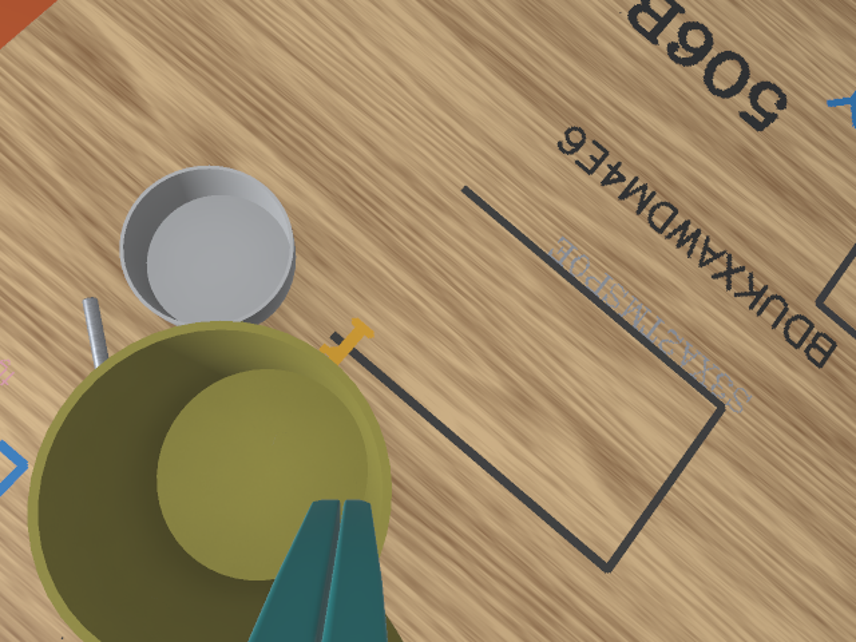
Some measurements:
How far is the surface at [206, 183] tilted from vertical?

3 degrees.

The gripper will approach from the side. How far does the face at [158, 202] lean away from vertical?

2 degrees.

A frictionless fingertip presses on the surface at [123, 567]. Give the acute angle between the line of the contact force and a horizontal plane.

0 degrees.

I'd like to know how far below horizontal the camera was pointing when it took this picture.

78 degrees.

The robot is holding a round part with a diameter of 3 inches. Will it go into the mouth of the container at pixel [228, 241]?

No.

